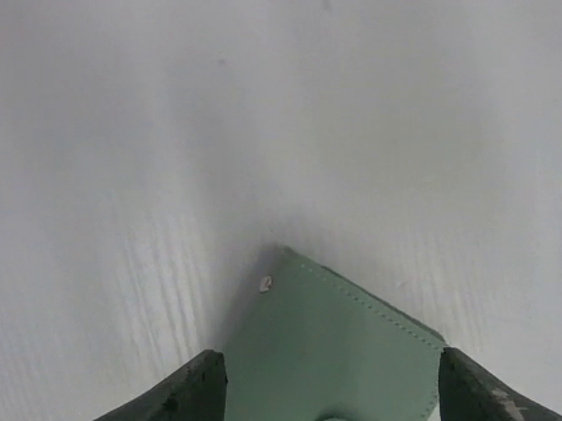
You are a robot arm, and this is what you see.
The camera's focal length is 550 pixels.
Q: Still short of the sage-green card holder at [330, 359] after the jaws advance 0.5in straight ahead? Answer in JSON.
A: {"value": true}
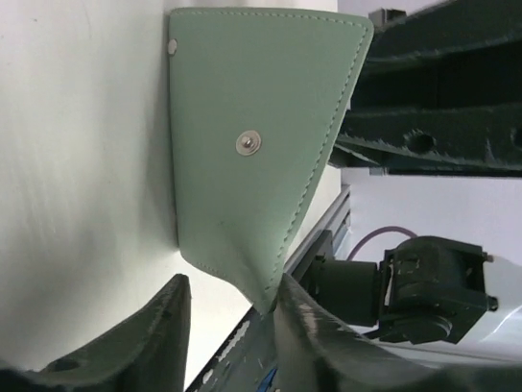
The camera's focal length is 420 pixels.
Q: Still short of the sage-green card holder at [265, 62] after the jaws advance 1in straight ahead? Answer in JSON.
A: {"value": true}
